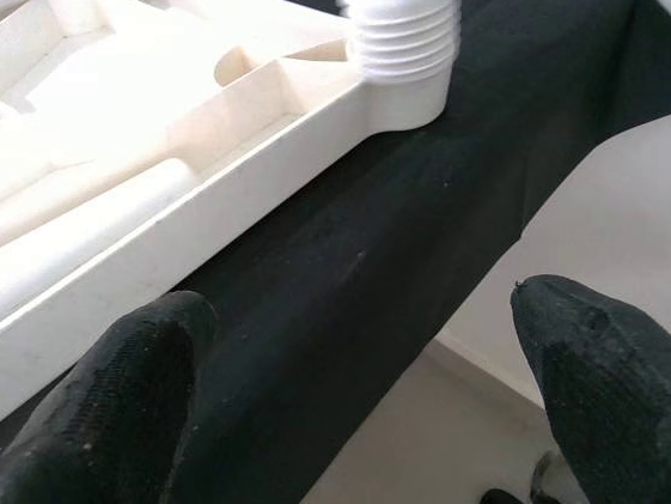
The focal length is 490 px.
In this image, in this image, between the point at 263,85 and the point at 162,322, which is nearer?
the point at 162,322

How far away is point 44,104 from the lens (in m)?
0.309

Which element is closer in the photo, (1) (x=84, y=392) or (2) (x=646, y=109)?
(1) (x=84, y=392)

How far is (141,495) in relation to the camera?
0.067 meters

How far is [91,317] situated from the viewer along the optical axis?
182 mm

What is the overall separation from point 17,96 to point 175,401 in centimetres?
33.3

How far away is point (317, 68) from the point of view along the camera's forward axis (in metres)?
0.260

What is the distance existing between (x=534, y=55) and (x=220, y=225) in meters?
0.245

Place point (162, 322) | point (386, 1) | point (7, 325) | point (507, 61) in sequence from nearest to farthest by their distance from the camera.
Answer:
point (162, 322) < point (7, 325) < point (386, 1) < point (507, 61)

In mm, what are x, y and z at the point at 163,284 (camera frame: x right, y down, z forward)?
(-73, 14, 204)

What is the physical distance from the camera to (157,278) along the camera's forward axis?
19.9 cm

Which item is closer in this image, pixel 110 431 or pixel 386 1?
pixel 110 431

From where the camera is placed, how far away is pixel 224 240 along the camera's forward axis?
223 mm

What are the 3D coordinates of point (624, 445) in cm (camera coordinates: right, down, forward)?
(4.0, 2.7, 6.7)

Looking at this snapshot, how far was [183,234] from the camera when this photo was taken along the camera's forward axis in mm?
198

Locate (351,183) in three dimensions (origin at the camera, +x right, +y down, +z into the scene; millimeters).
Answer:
(8, -36, 258)

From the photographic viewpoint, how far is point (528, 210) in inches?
13.63

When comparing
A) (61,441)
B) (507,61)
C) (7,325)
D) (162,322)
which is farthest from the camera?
(507,61)

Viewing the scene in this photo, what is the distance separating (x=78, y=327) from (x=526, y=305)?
0.158 metres

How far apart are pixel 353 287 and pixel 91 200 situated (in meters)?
0.124

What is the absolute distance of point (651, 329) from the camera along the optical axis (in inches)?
2.85

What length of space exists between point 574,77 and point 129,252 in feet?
1.041

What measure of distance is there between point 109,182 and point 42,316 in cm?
8.5
